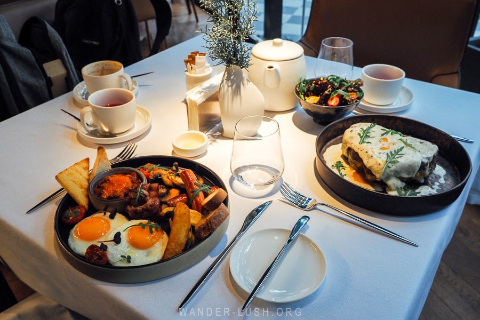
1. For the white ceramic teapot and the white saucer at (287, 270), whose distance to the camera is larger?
Looks like the white ceramic teapot.
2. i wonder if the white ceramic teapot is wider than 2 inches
yes
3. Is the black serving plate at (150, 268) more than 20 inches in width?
no
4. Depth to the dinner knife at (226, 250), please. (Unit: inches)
27.2 inches or so.
